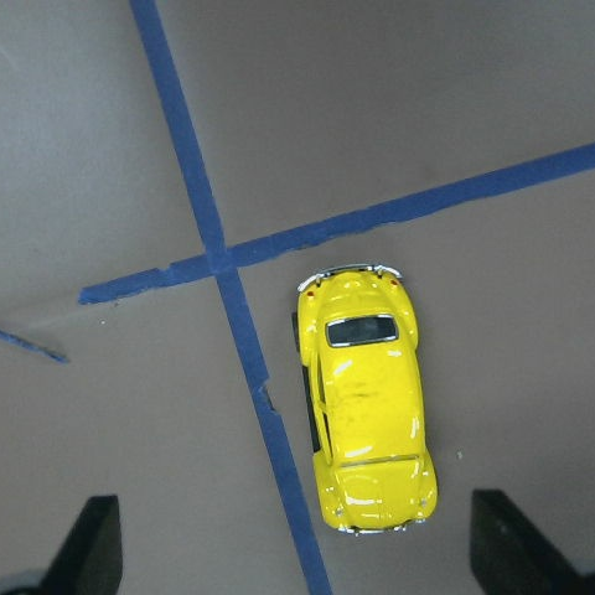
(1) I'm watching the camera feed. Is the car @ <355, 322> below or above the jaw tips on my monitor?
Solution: Above.
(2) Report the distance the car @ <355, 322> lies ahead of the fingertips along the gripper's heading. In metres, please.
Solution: Approx. 0.057 m.
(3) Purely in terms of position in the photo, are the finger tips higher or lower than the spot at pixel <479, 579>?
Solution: Higher.
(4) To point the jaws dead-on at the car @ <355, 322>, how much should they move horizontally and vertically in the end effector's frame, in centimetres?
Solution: 2.7 cm to the right, then 4.4 cm up.
